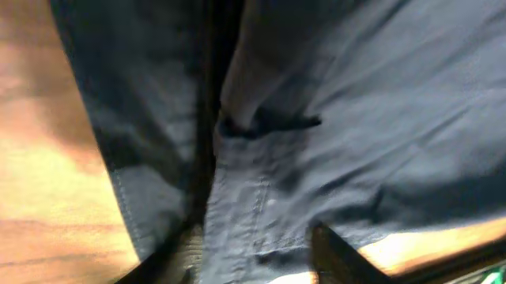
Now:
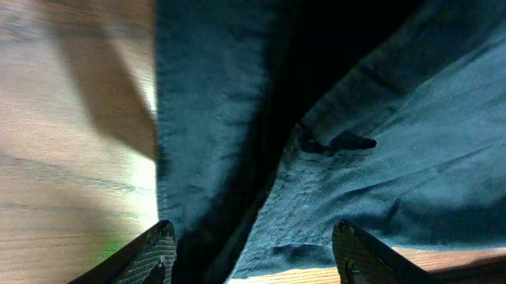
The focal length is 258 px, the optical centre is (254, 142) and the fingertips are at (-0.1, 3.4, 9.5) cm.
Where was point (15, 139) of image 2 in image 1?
out of view
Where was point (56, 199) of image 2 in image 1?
[40, 251]
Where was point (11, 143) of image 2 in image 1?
out of view
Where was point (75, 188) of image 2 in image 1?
[56, 238]
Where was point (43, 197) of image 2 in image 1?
[27, 252]
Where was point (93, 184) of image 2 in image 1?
[72, 231]
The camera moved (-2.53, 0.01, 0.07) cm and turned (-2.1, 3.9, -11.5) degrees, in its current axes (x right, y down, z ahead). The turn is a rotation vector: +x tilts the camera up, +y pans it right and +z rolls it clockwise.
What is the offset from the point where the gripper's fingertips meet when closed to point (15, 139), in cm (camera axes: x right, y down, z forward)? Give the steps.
Match in image 1: out of view, so can't triangulate
Estimated depth: about 8.4 cm
Right of the camera: about -8.0 cm
Down from the camera: about -0.1 cm
Offset = (right, down, depth) - fingertips = (-8.0, -0.1, 8.4) - (-0.1, 3.4, 9.5) = (-7.9, -3.5, -1.1) cm
If I closed now, would that point be between the fingertips? no
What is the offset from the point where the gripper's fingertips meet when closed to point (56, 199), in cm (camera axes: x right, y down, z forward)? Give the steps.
Match in image 1: (40, 251)
Lens distortion: small
Without the rotation = (40, 251) rotated by (2.1, -3.9, 11.5) degrees = (-6, 198)
Shift in x = -6 - 56 = -62 px
Pixels from centre = -6 - 254 = -260 px
Depth = (focal length * move right - pixels from centre * move ahead) / shift = (258 * (-2.53) - (-260) * 0.07) / (-62) = (-652.74 - (-18.2)) / (-62) = -634.54 / (-62) = 10.2 cm
Right of the camera: about -8.0 cm
Down from the camera: about 2.3 cm
Offset = (right, down, depth) - fingertips = (-8.0, 2.3, 10.2) - (-0.1, 3.4, 9.5) = (-7.9, -1.1, 0.7) cm
If I closed now, would that point be between the fingertips? no
